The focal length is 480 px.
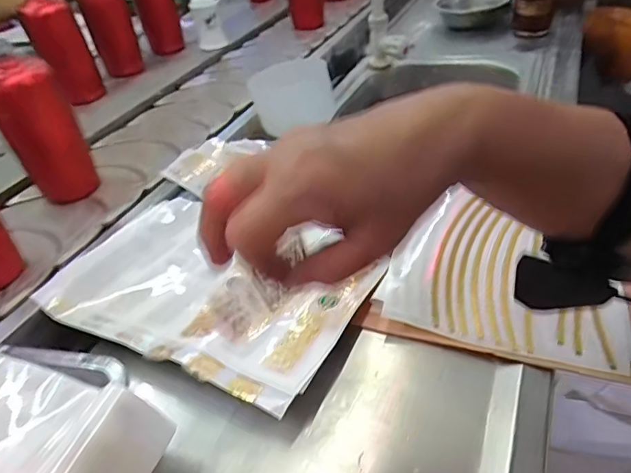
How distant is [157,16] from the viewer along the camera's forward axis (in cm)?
111.7

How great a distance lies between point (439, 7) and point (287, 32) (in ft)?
1.228

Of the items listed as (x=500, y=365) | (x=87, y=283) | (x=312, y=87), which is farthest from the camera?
(x=312, y=87)

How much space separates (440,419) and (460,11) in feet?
3.580

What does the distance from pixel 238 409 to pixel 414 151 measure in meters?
0.279

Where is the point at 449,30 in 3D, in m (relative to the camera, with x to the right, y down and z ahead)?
(0.325, -0.494, 1.152)

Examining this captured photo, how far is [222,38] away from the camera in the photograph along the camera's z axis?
1076 mm

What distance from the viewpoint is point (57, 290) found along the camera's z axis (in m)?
0.504

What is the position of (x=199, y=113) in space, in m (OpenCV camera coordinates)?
(-0.192, -0.205, 0.831)

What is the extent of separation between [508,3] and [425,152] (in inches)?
43.93

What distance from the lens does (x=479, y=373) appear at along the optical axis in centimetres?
37.9

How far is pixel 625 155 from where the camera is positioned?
0.239 meters

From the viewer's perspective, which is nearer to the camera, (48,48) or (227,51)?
(48,48)

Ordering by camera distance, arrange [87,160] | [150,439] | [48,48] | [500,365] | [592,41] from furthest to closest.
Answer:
[592,41]
[48,48]
[87,160]
[500,365]
[150,439]

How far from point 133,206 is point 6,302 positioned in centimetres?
17.6

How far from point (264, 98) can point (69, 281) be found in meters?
0.392

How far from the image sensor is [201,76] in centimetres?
97.7

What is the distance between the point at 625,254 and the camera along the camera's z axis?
0.880 feet

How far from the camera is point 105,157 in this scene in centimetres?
74.9

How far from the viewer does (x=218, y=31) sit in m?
1.065

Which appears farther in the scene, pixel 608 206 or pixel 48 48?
pixel 48 48

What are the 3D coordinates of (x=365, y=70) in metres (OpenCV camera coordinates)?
(0.106, -0.345, 1.006)

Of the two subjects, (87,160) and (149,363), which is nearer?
(149,363)
